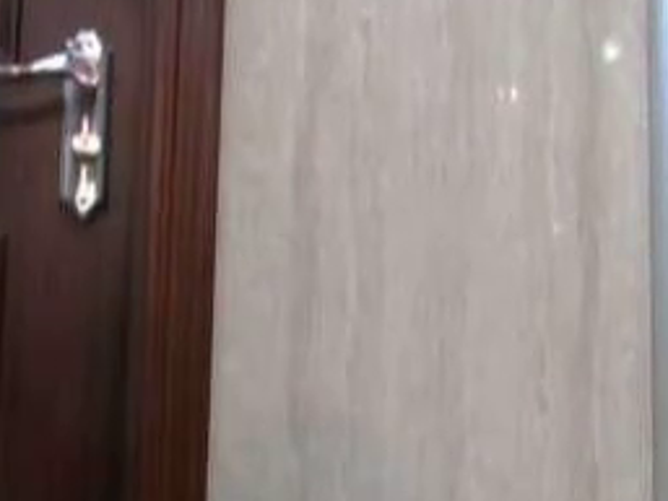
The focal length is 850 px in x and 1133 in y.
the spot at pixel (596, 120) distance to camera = 92 cm
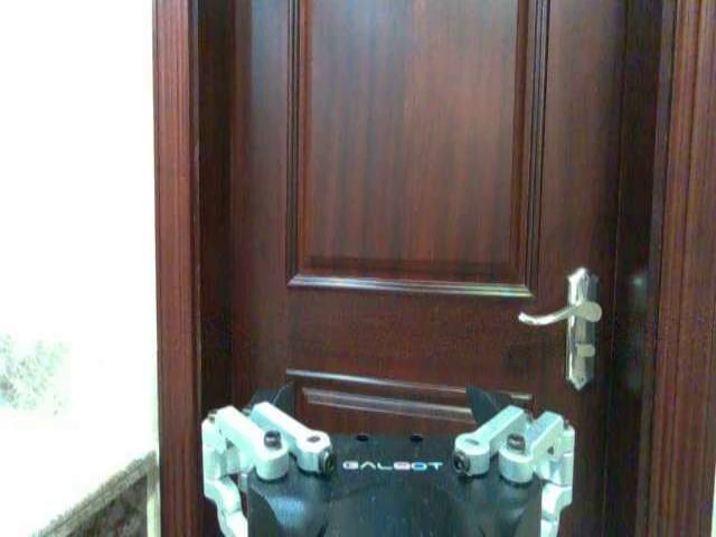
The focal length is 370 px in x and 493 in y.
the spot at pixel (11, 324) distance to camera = 68 cm
